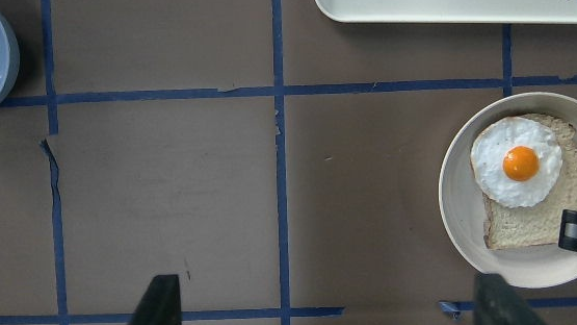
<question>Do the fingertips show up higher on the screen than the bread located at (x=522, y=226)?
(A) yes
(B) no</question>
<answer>B</answer>
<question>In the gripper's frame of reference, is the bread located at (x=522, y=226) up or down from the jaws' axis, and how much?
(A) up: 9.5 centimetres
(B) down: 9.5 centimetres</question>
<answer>B</answer>
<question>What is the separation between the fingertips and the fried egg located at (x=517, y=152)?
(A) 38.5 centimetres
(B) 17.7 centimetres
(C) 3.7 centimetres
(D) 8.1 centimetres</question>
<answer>A</answer>
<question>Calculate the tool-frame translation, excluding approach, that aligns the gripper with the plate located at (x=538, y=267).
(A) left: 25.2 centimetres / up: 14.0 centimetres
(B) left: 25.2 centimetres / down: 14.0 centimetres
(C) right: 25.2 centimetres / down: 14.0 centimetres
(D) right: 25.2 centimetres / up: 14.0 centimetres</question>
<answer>C</answer>
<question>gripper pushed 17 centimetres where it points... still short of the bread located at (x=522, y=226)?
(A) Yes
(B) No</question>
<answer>A</answer>
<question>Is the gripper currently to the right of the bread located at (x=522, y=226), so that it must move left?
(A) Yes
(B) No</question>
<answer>B</answer>
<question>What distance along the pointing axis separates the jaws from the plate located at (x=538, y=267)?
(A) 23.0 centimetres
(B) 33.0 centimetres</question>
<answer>B</answer>
